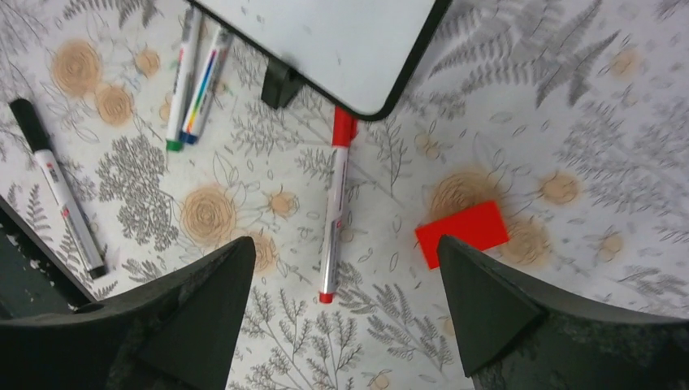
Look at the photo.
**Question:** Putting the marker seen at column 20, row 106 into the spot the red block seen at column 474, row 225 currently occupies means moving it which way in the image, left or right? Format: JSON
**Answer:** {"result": "right"}

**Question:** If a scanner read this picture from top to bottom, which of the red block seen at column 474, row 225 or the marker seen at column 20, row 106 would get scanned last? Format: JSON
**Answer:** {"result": "the red block"}

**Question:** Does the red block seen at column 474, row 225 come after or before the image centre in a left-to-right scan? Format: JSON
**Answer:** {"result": "after"}

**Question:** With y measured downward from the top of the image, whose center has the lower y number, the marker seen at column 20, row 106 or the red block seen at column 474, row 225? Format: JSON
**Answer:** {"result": "the marker"}

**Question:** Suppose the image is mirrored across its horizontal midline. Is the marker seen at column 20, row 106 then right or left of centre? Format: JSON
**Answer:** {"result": "left"}

